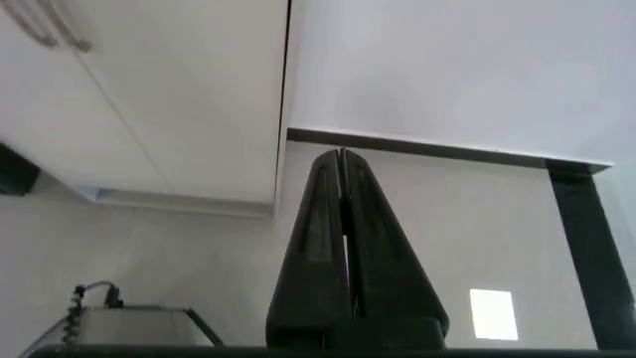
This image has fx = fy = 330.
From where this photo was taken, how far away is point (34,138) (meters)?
0.676 meters
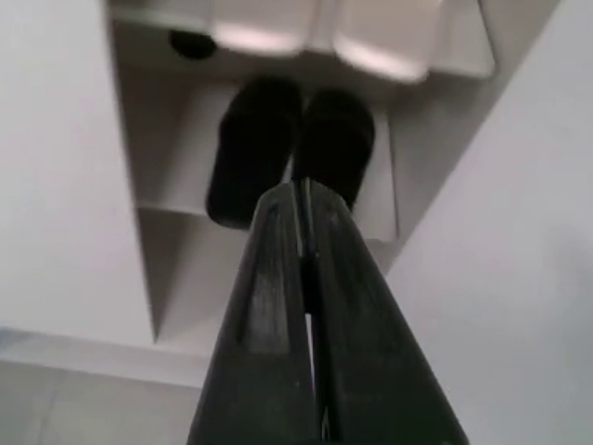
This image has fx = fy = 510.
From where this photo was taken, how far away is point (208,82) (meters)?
0.628 meters
